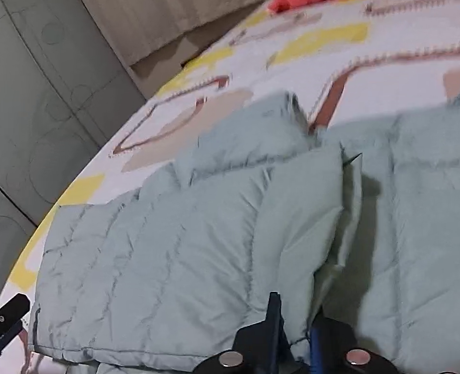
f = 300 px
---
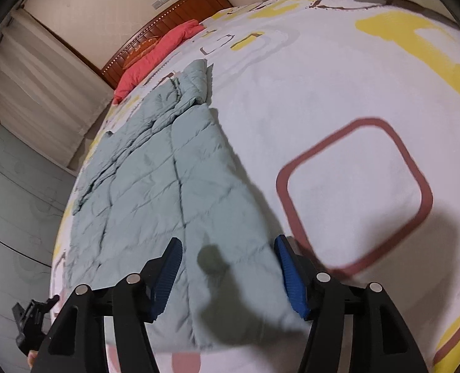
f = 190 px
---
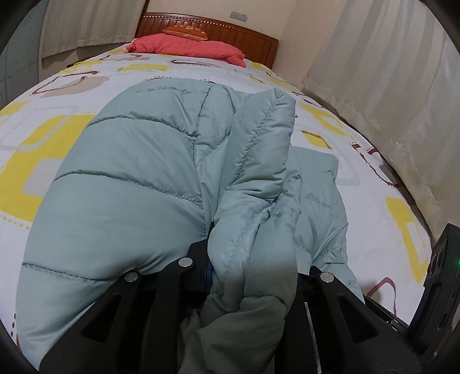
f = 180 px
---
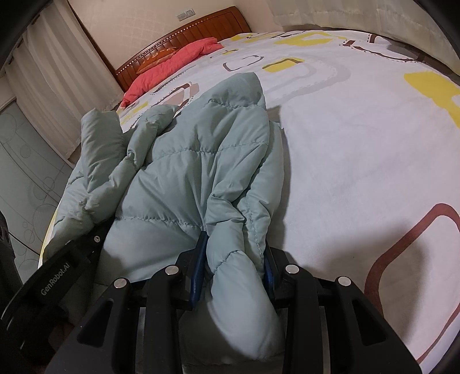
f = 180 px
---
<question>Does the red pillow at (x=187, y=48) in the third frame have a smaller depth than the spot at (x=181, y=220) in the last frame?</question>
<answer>no</answer>
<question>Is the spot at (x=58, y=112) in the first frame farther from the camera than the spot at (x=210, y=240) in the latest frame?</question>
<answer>yes</answer>
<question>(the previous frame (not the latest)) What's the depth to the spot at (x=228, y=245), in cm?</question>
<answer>8.6</answer>
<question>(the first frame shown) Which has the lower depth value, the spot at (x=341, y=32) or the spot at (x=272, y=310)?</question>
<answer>spot at (x=272, y=310)</answer>
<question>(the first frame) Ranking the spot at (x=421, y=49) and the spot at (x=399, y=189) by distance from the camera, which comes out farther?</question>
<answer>spot at (x=421, y=49)</answer>
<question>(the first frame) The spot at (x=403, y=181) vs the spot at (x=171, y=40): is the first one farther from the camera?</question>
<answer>no</answer>
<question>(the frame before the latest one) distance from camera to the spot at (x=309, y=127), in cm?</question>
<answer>46.0</answer>
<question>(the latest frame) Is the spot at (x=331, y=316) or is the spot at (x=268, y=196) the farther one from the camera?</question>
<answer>spot at (x=268, y=196)</answer>
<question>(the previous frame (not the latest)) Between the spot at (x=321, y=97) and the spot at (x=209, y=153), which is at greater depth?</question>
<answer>spot at (x=321, y=97)</answer>
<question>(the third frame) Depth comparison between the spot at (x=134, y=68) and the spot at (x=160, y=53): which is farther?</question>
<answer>spot at (x=160, y=53)</answer>
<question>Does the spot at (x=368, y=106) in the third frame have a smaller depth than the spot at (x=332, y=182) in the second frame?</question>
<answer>no</answer>
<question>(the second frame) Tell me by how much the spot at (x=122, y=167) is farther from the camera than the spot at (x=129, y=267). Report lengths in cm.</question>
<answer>13.2</answer>
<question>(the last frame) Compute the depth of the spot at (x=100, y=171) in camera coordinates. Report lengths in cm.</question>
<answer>11.6</answer>
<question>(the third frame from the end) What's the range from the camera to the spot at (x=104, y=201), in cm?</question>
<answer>27.6</answer>
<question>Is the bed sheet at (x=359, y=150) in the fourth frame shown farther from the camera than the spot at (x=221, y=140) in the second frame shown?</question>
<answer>no</answer>
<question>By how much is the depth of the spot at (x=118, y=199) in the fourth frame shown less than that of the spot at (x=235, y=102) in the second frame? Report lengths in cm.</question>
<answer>10.4</answer>
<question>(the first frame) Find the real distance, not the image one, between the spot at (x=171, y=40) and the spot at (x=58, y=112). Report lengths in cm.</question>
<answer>91.2</answer>
